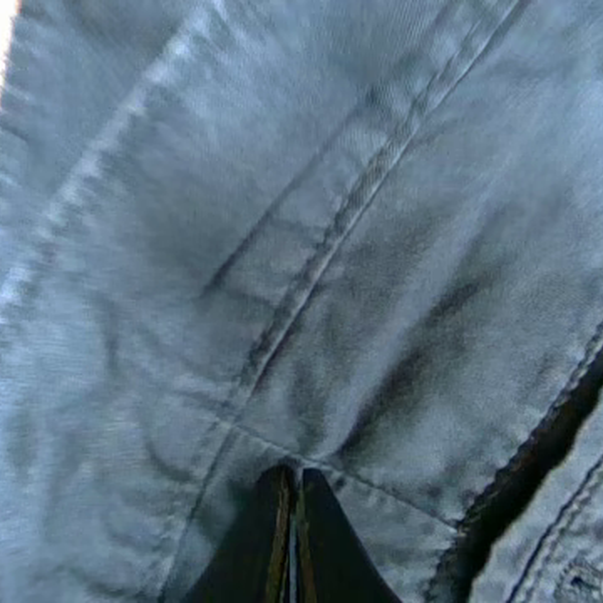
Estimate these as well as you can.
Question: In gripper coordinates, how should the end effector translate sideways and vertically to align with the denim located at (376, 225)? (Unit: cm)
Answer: It's 1.4 cm to the right and 4.5 cm up.

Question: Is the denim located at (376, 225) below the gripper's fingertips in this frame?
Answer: No.

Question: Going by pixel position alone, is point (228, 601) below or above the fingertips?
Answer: Point (228, 601) appears below the fingertips in the 2D image.

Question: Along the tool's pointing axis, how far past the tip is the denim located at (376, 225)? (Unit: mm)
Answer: That'd be 15 mm.

